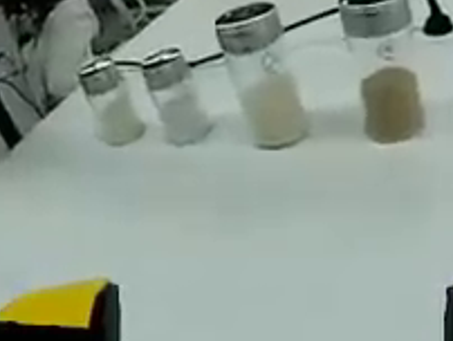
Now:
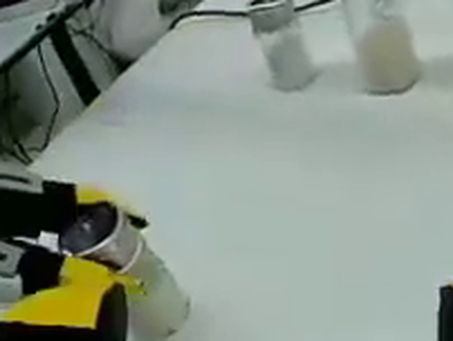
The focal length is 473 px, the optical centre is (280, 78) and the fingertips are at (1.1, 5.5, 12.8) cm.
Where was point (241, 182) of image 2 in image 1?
[128, 238]
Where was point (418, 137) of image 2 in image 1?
[304, 190]
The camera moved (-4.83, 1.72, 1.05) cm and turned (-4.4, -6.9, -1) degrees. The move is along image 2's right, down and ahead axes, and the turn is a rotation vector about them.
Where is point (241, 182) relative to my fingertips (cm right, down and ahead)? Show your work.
Same point in image 1: (128, 238)
Lens distortion: too large to triangulate
Depth by eye: about 37.0 cm
Right of the camera: about -3.2 cm
Down from the camera: about 8.4 cm
From the fingertips = (right, down, depth) - fingertips = (-3.2, 8.4, 37.0) - (1.1, 5.5, 12.8) = (-4.3, 2.9, 24.2) cm
Between the fingers? no
